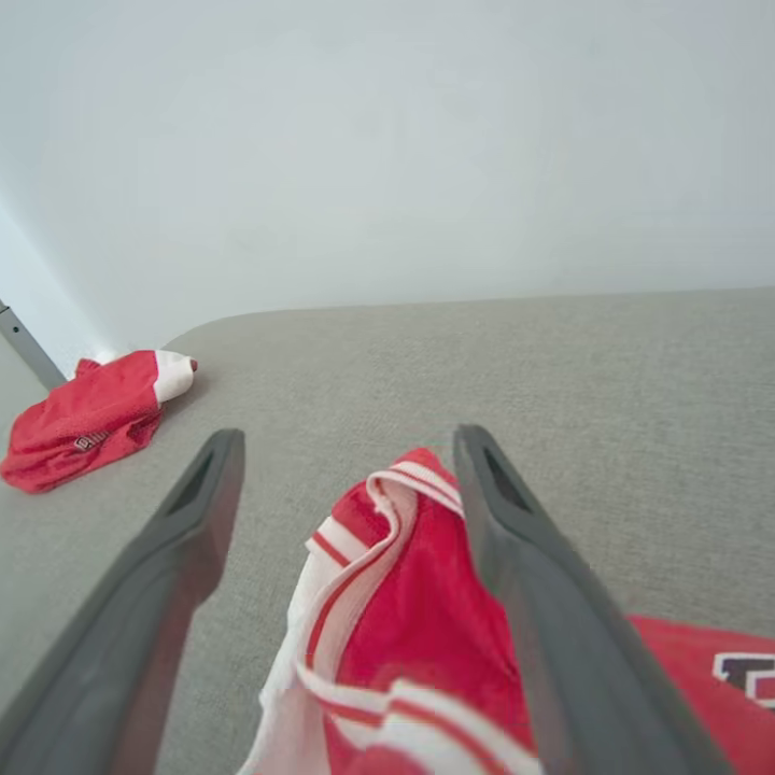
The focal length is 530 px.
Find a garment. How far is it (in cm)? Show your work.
Pixel: (95, 421)
Edges: (7, 450), (196, 367)
Apparent size = √((196 - 7)² + (450 - 367)²) = 206 px
Physical size ≈ 17.6 cm
Distance = focal length × physical size / apparent size = 530 × 17.6 / 206 = 45.3 cm
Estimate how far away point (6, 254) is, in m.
1.064
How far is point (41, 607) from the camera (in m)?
0.335
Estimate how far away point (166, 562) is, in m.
0.076
